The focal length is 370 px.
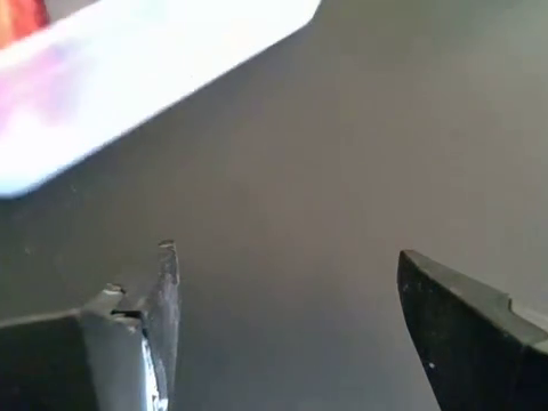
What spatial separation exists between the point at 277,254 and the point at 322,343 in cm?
4.1

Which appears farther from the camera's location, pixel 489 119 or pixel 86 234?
pixel 489 119

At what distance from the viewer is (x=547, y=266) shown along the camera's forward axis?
16.7 cm

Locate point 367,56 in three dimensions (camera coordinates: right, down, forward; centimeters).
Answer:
(4.8, -7.7, 19.1)

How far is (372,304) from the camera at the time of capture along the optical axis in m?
0.16

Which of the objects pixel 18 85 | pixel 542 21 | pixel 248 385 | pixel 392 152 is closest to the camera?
pixel 18 85

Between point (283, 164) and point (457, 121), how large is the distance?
0.302 feet

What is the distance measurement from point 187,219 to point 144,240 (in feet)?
0.07

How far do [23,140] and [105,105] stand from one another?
3.1cm

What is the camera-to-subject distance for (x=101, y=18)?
0.11 meters

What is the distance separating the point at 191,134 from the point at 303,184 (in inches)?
2.24

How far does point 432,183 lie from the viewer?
0.575 feet

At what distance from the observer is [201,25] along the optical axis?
13.9cm

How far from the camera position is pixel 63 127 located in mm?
142

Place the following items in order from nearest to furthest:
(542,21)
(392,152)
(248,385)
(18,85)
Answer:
(18,85), (248,385), (392,152), (542,21)

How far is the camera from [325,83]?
7.29 inches

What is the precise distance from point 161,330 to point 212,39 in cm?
11.8

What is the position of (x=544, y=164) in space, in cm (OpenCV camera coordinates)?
(13.6, -2.0, 18.1)

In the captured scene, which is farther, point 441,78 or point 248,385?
point 441,78

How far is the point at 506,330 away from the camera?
0.06 meters

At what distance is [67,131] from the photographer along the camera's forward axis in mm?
145

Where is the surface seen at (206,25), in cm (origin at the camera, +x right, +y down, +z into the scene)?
(-2.5, -6.7, 14.0)

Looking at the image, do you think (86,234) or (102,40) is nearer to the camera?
(102,40)
